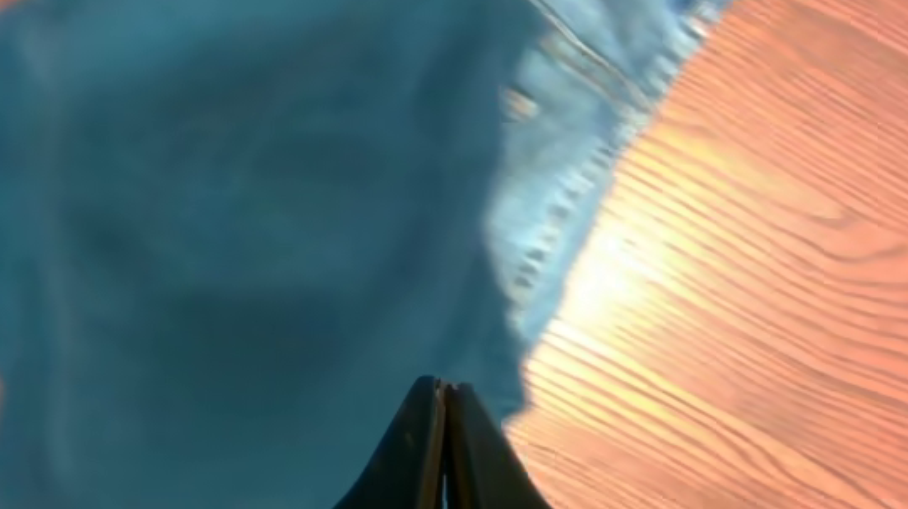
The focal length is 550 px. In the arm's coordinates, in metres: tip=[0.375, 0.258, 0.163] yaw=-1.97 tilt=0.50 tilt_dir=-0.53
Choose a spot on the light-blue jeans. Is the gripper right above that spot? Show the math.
Light-blue jeans: pixel (616, 9)
Where the gripper would land: (421, 298)
Error right in the image ≈ 0.080 m
Error up in the image ≈ 0.128 m
Image right, in the arm's axes = (cos(yaw), sin(yaw)) = (cos(-1.97), sin(-1.97)) = (-0.389, -0.921)
Image up, in the arm's axes = (-sin(yaw), cos(yaw)) = (0.921, -0.389)
Move = error right * image right + error up * image up = 0.080 * (-0.389, -0.921) + 0.128 * (0.921, -0.389) = (0.087, -0.123) m
Target = tip + move = (0.375, 0.258) + (0.087, -0.123) = (0.462, 0.135) m
Distance to move = sqrt(0.087^2 + (-0.123)^2) = 0.151 m
Lined up (within 0.02 m)? 0.151 >= 0.02, so no
